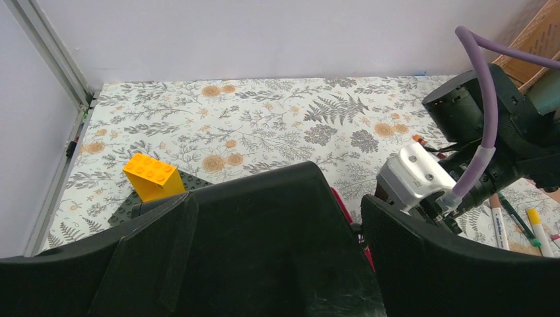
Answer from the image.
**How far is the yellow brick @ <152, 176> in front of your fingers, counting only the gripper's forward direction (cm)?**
Approximately 14.2cm

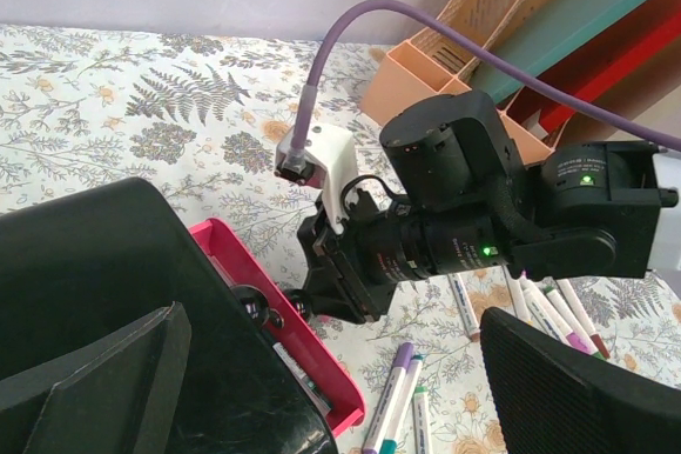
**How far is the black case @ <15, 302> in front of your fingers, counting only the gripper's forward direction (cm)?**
Approximately 3.5cm

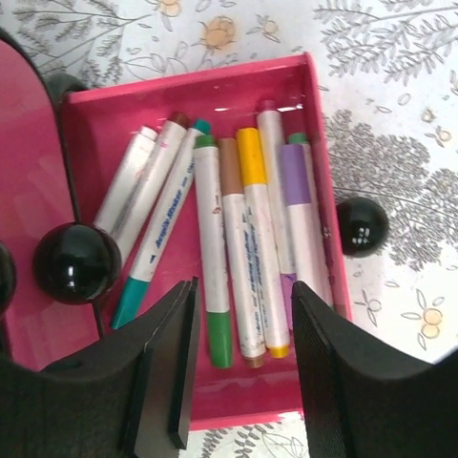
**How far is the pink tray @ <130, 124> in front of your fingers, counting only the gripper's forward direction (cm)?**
Approximately 11.3cm

